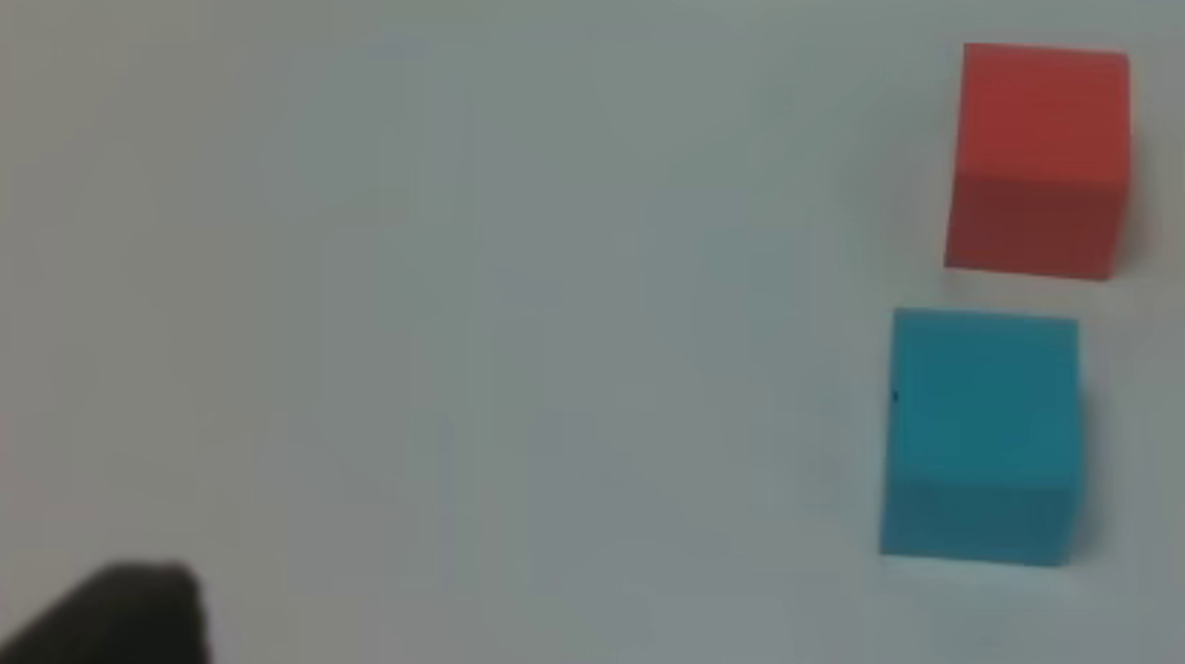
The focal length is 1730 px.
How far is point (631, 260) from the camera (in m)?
0.42
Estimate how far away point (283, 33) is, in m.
0.47
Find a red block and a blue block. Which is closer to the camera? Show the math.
Red block: pixel (1045, 110), depth ≈ 39.4 cm
Blue block: pixel (982, 383), depth ≈ 35.6 cm
Compare the depths: 35.6 < 39.4
Closer to the camera: blue block
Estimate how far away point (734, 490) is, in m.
0.38
